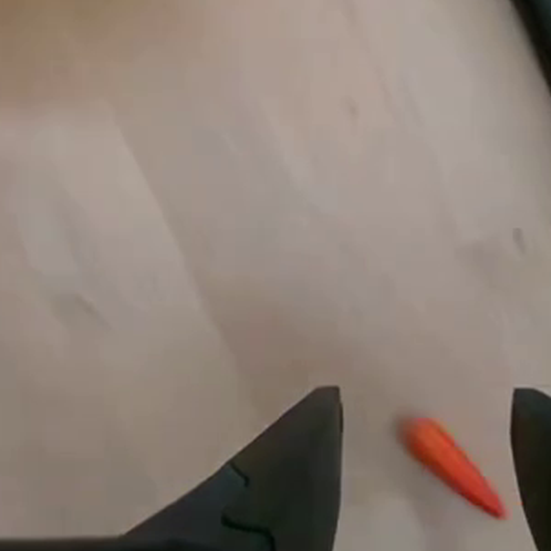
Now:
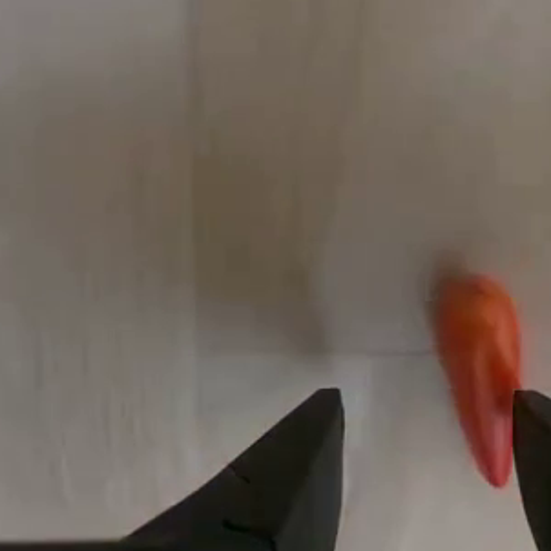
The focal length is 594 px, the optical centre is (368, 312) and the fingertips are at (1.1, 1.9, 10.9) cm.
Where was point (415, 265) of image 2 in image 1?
[384, 417]
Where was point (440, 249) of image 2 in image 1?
[396, 411]
